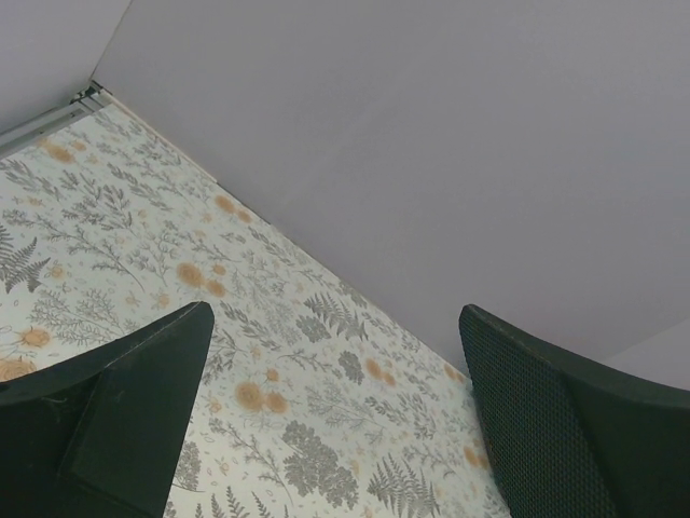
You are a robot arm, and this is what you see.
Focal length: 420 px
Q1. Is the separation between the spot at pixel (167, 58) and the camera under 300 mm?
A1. Nope.

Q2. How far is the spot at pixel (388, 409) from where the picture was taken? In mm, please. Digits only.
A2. 699

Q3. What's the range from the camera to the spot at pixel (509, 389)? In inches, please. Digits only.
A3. 4.2

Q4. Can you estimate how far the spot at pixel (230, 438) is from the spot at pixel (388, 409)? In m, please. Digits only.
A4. 0.319

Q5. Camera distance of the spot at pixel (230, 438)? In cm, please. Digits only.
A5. 45.8

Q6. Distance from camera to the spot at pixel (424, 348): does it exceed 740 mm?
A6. Yep.

